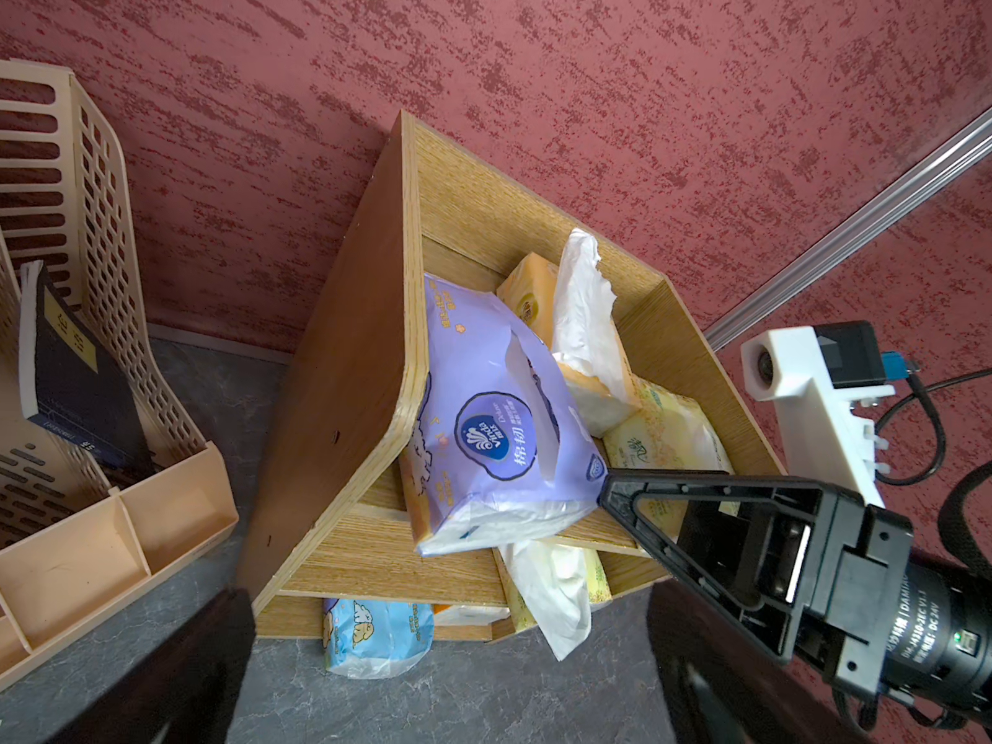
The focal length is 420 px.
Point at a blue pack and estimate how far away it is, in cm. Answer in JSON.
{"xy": [376, 633], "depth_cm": 42.1}
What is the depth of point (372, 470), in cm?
18.2
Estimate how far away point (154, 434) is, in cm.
46.6
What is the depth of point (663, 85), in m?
0.447
